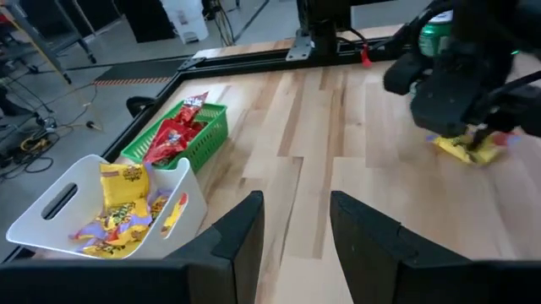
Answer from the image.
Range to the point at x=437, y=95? approx. 0.266 meters
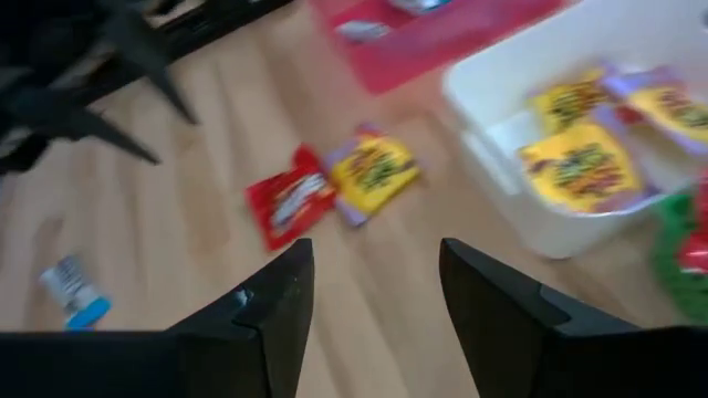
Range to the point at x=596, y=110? approx. 0.258 meters
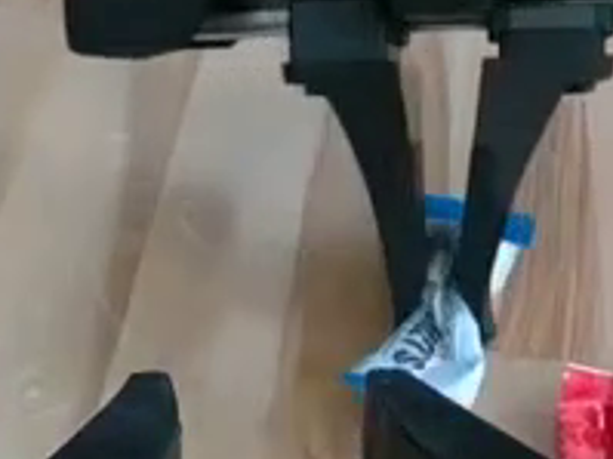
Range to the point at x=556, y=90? approx. 0.245 meters
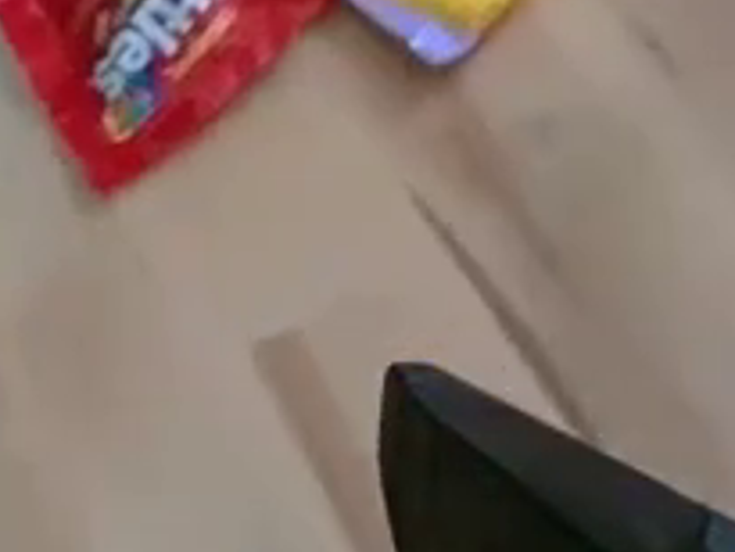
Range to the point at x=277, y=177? approx. 0.250 meters
